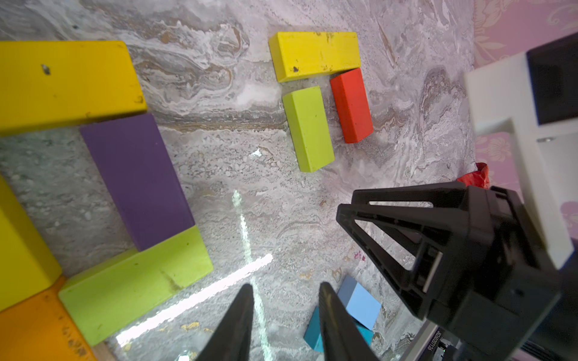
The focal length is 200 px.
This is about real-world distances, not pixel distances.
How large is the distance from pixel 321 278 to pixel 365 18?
0.833 feet

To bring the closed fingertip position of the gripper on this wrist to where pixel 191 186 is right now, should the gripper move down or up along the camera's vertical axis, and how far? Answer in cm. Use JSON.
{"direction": "up", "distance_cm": 4.5}

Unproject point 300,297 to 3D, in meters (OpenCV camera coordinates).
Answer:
(0.013, 0.101, 0.183)

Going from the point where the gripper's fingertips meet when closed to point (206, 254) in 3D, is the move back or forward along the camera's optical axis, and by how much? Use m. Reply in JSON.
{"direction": "forward", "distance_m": 0.026}

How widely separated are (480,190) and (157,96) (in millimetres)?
210

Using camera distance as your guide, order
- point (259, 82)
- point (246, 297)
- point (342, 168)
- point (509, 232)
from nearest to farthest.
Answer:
point (246, 297), point (509, 232), point (259, 82), point (342, 168)

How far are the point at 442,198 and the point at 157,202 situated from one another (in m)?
0.183

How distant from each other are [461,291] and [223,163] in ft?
0.493

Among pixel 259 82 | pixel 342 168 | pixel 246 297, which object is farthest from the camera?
pixel 342 168

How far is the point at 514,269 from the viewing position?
0.268 ft

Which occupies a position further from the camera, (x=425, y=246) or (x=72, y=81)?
(x=425, y=246)

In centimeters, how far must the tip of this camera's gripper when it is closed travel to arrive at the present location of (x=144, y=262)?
7.3

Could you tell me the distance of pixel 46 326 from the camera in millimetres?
85

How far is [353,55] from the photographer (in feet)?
0.606

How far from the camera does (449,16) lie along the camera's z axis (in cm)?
32.9

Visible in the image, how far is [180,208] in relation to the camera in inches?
4.38

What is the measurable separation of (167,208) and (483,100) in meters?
0.163

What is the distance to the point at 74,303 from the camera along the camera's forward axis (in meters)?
0.090

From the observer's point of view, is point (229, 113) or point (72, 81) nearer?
point (72, 81)

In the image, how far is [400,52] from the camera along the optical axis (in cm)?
25.4

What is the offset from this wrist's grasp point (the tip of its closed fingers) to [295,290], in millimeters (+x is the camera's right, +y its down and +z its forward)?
(8, 43, 84)

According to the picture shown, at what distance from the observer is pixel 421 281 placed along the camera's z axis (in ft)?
0.405

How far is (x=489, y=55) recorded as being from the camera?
434 millimetres

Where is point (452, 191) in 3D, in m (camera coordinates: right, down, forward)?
(0.116, 0.009, 0.140)

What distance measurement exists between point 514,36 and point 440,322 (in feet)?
1.891

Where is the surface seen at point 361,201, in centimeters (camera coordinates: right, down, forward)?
(6.6, 1.9, 17.9)

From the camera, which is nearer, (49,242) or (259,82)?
(49,242)
